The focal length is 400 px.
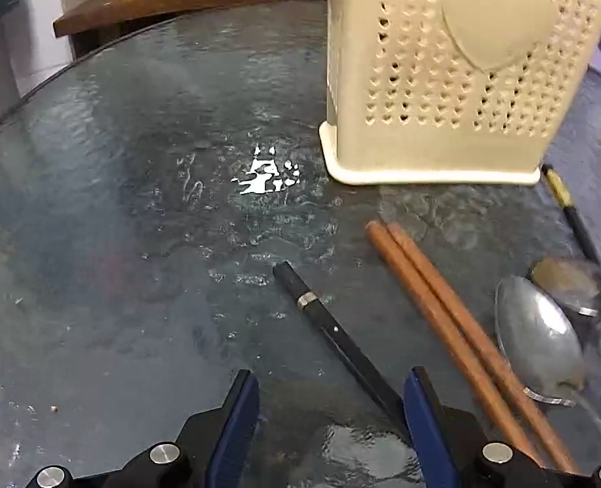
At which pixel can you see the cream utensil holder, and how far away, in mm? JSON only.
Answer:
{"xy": [466, 50], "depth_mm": 151}

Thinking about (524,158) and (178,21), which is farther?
(178,21)

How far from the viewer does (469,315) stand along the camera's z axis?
0.15 m

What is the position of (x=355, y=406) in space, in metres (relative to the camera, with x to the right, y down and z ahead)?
(0.019, 0.056, 0.130)

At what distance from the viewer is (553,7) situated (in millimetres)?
130

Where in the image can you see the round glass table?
(86, 240)

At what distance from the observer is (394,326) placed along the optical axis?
15.2 centimetres

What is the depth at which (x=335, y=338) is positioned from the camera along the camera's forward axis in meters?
0.14

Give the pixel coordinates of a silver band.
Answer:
(307, 299)

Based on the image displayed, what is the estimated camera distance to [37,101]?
1.021 feet

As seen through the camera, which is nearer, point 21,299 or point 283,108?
point 21,299

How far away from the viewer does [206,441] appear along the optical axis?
79mm

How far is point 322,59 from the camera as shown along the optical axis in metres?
0.34

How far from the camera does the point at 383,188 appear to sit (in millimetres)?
209

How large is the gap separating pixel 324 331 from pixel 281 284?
29mm

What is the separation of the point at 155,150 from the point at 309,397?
7.06 inches

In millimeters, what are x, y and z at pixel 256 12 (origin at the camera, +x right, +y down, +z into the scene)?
(-61, -299, 455)

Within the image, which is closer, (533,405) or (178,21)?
(533,405)

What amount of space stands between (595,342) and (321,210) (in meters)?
0.15
